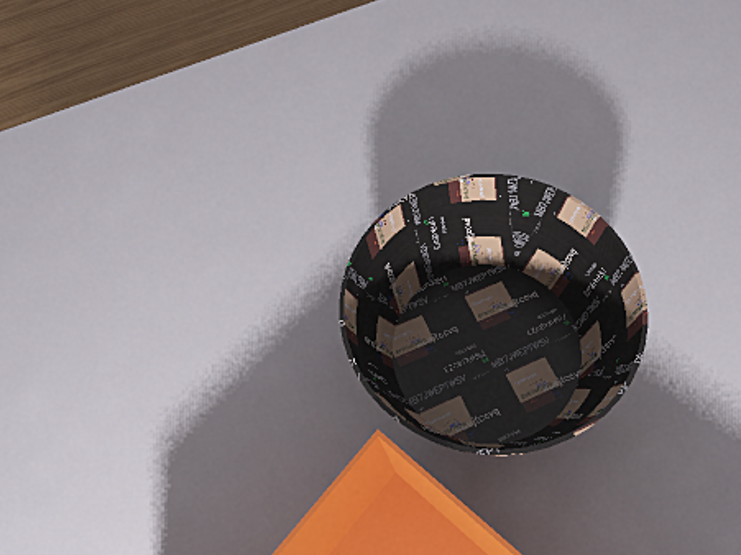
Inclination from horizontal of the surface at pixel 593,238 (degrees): 78
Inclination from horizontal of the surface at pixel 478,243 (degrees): 75
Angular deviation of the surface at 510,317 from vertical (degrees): 90
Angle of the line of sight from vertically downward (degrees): 28
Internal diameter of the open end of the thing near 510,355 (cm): 22
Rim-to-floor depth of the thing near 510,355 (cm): 11
